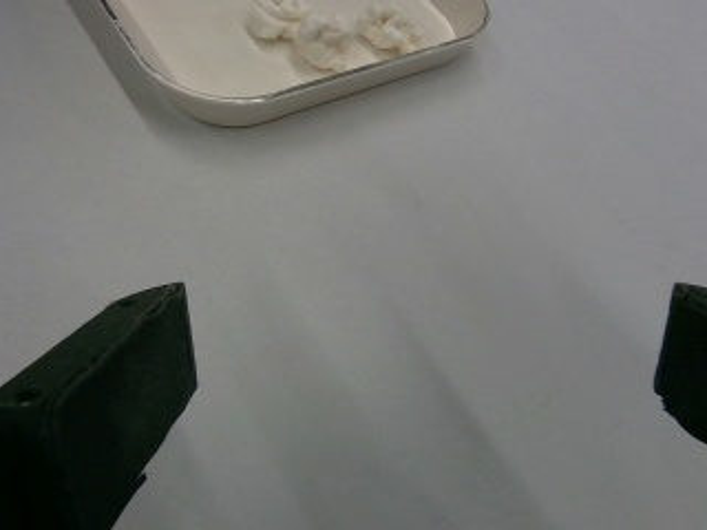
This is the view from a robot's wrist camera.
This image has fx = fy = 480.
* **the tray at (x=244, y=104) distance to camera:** 15 cm
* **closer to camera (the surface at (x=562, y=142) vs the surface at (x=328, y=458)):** the surface at (x=328, y=458)
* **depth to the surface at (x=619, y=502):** 13 cm
